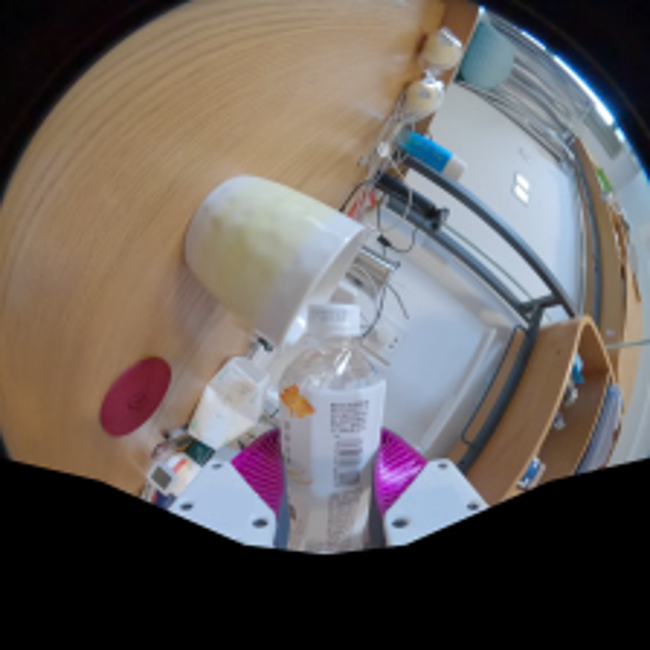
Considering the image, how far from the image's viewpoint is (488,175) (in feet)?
2.120

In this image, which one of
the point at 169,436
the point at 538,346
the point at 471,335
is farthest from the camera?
the point at 471,335

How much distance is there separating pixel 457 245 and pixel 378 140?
1.186 feet

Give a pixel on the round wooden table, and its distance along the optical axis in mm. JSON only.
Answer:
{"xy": [146, 175], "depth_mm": 72}

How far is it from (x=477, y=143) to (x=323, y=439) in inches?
44.25

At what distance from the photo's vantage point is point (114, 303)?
0.096 m

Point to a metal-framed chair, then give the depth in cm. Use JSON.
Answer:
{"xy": [491, 216], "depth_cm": 37.1}

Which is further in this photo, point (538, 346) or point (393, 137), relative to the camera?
point (538, 346)

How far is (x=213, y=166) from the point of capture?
0.106 meters

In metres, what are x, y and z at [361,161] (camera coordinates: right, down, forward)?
(0.047, -0.220, 0.290)

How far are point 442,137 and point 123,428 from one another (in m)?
1.103

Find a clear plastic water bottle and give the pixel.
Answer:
(338,407)

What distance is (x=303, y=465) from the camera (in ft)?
0.337

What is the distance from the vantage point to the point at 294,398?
101mm

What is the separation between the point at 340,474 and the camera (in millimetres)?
101

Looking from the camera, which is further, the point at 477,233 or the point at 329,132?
the point at 477,233

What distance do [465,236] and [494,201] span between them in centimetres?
24.2

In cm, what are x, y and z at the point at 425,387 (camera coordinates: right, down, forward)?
(22.7, 14.7, 54.2)

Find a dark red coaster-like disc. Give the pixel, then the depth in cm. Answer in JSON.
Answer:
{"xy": [134, 398], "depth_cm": 14.9}

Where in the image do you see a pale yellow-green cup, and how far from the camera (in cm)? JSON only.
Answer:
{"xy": [271, 245], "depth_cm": 10.8}

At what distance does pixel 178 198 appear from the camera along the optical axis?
0.328 feet

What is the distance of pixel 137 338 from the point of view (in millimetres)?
130
